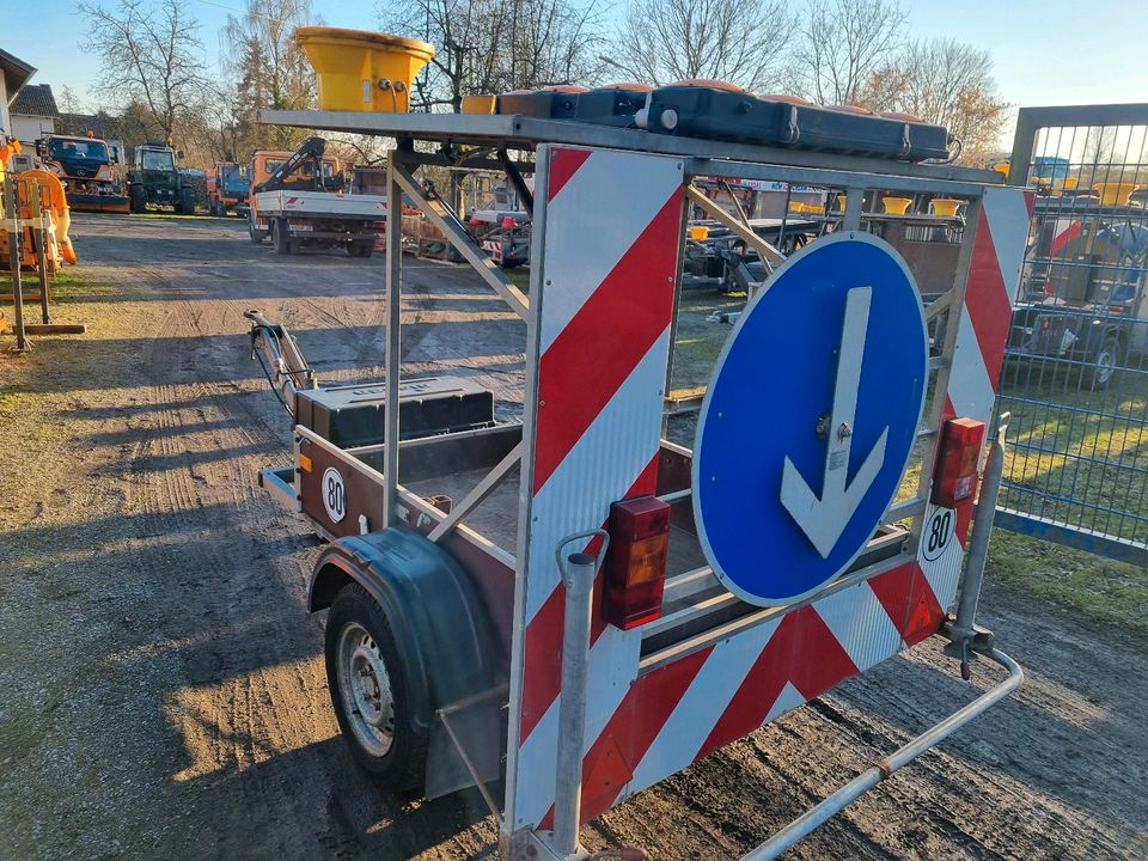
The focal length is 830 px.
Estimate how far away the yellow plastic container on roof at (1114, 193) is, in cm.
511.3
